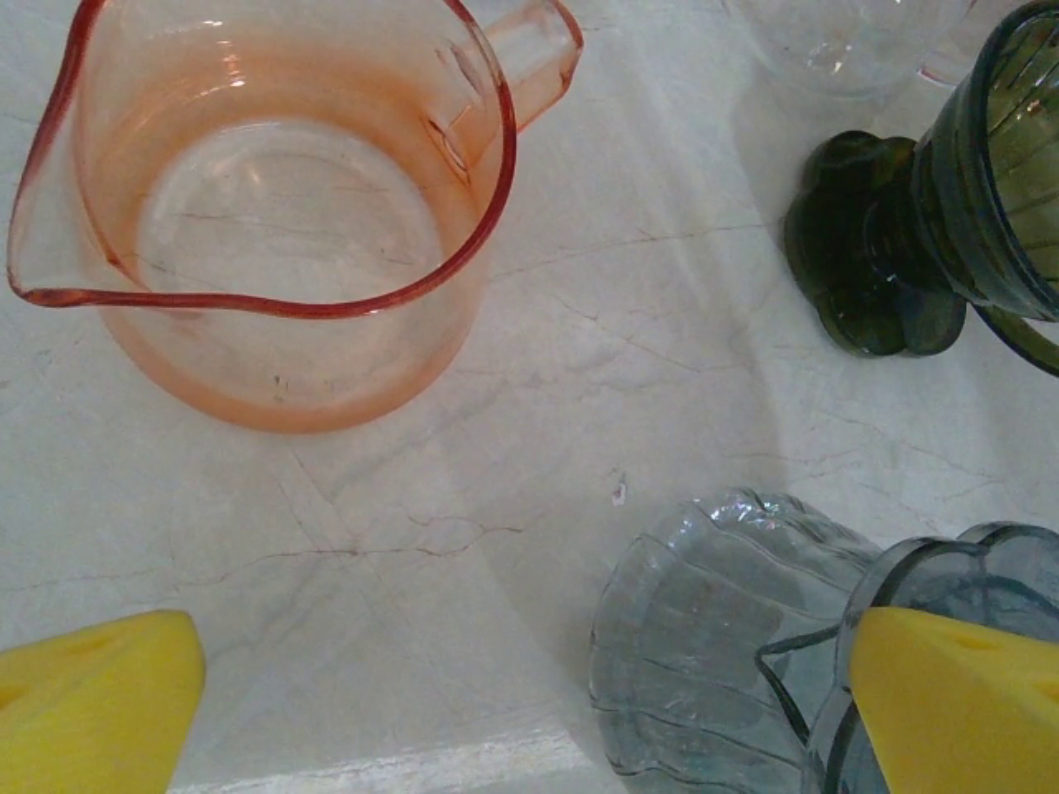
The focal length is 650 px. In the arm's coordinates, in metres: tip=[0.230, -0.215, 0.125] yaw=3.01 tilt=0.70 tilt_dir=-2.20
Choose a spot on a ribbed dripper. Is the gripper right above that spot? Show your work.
Ribbed dripper: pixel (728, 647)
Spot straight below the gripper: (386, 570)
Offset right in the picture ≈ 0.074 m
Offset up in the picture ≈ -0.016 m
Picture right, in the arm's axes = (cos(yaw), sin(yaw)) = (cos(3.01), sin(3.01)) = (-0.991, 0.131)
Picture up, in the arm's axes = (-sin(yaw), cos(yaw)) = (-0.131, -0.991)
Move = offset right × picture right + offset up × picture up = 0.074 × (-0.991, 0.131) + (-0.016) × (-0.131, -0.991) = (-0.071, 0.026) m
Target = tip + move = (0.230, -0.215) + (-0.071, 0.026) = (0.159, -0.189) m
Length of the move = √((-0.071)² + 0.026²) = 0.076 m
Lined up (within 0.02 m)? 0.076 ≥ 0.02, so no
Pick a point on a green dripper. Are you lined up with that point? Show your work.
Green dripper: pixel (927, 217)
Spot straight below the gripper: (386, 570)
Offset right in the picture ≈ 0.157 m
Offset up in the picture ≈ 0.108 m
Picture right, in the arm's axes = (cos(yaw), sin(yaw)) = (cos(3.01), sin(3.01)) = (-0.991, 0.131)
Picture up, in the arm's axes = (-sin(yaw), cos(yaw)) = (-0.131, -0.991)
Move = offset right × picture right + offset up × picture up = 0.157 × (-0.991, 0.131) + 0.108 × (-0.131, -0.991) = (-0.170, -0.086) m
Target = tip + move = (0.230, -0.215) + (-0.170, -0.086) = (0.060, -0.301) m
Length of the move = √((-0.170)² + (-0.086)²) = 0.191 m
Lined up (within 0.02 m)? 0.191 ≥ 0.02, so no
